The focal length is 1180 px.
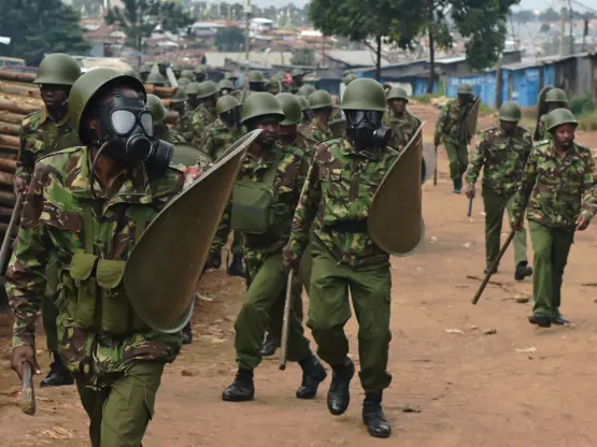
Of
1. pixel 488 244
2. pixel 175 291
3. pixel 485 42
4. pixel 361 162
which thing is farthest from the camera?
pixel 485 42

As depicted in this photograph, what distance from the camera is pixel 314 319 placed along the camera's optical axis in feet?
23.6

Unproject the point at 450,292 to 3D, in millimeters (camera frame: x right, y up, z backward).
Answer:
(1702, -778, -13248)

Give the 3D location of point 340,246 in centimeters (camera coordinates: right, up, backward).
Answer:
(25, -14, -709)

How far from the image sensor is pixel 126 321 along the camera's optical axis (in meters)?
4.78

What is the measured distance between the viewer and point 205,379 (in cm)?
898

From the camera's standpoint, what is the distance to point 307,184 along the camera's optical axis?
7.29 m

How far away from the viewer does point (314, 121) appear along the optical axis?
568 inches

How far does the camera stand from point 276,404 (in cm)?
809

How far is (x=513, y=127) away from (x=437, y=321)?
3305 mm

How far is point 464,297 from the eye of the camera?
13.0 metres

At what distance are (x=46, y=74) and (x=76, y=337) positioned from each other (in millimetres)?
3577

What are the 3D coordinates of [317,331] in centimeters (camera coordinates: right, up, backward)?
(12, -66, -722)

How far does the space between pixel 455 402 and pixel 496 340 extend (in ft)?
8.16

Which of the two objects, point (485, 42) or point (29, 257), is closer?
point (29, 257)

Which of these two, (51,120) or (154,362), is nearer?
(154,362)

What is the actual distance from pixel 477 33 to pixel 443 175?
1084 inches

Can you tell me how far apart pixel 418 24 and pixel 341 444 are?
44.8 metres

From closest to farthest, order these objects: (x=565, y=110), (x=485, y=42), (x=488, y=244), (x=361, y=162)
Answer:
(x=361, y=162) < (x=565, y=110) < (x=488, y=244) < (x=485, y=42)

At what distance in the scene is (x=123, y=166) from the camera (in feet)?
15.9

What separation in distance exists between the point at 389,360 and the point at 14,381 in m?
3.14

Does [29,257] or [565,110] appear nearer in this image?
[29,257]

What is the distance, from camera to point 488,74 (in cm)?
6367
